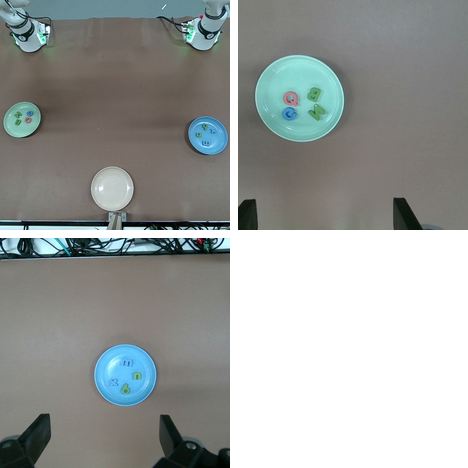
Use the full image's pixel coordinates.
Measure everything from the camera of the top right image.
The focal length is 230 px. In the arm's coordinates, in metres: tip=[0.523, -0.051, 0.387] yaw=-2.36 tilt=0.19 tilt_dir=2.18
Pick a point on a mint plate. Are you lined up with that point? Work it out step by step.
Mint plate: at (279, 75)
Spot straight below the gripper: (338, 94)
Offset right in the image ≈ -0.132 m
Offset up in the image ≈ 0.043 m
Image right, in the arm's axes = (cos(yaw), sin(yaw)) = (cos(-2.36), sin(-2.36)) = (-0.710, -0.704)
Image up, in the arm's axes = (-sin(yaw), cos(yaw)) = (0.704, -0.710)
Move = offset right × image right + offset up × image up = -0.132 × (-0.710, -0.704) + 0.043 × (0.704, -0.710) = (0.124, 0.062) m
New position = tip + move = (0.523, -0.051) + (0.124, 0.062) = (0.647, 0.011) m
Length of the move = √(0.124² + 0.062²) = 0.139 m
Lined up (within 0.02 m)? 0.139 ≥ 0.02, so no
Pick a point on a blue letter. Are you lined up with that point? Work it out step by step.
Blue letter: at (289, 114)
Spot straight below the gripper: (338, 94)
Offset right in the image ≈ -0.116 m
Offset up in the image ≈ -0.047 m
Image right, in the arm's axes = (cos(yaw), sin(yaw)) = (cos(-2.36), sin(-2.36)) = (-0.710, -0.704)
Image up, in the arm's axes = (-sin(yaw), cos(yaw)) = (0.704, -0.710)
Move = offset right × image right + offset up × image up = -0.116 × (-0.710, -0.704) + (-0.047) × (0.704, -0.710) = (0.049, 0.115) m
New position = tip + move = (0.523, -0.051) + (0.049, 0.115) = (0.572, 0.064) m
Length of the move = √(0.049² + 0.115²) = 0.125 m
Lined up (within 0.02 m)? 0.125 ≥ 0.02, so no
